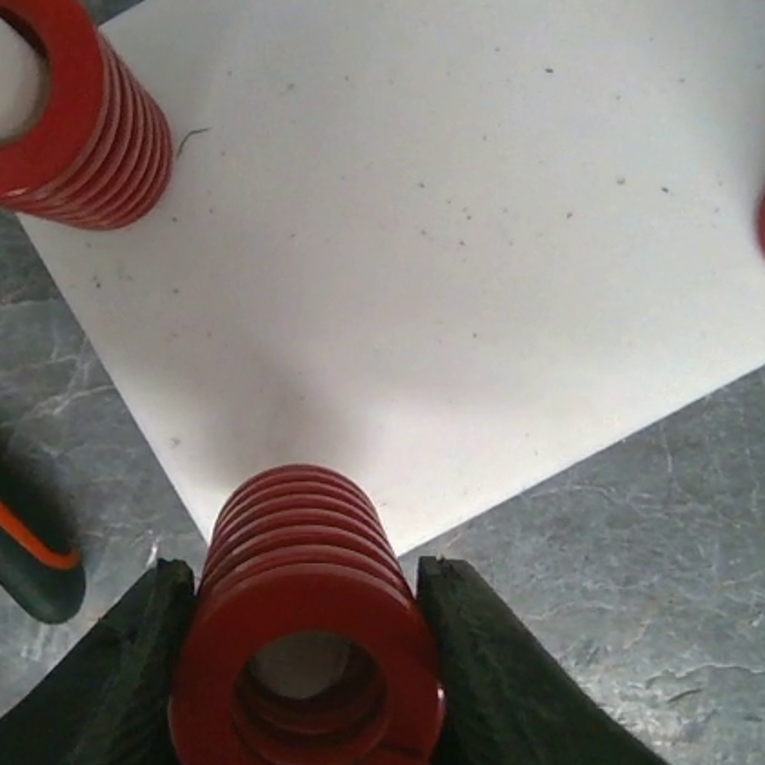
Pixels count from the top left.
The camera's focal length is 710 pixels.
Query: In the picture from the camera on the wrist, what's the up/down difference between the large red spring located at (302, 584) and the gripper's direction line (centimeters)?
Result: Up 1.7 centimetres
Query: Relative to the gripper, how far over to the left or right is the large red spring located at (302, 584) (centimeters)?
Result: Left 0.2 centimetres
Query: I want to know how far the large red spring located at (302, 584) is from the camera. Answer in centimeters.
Result: 8.0 centimetres
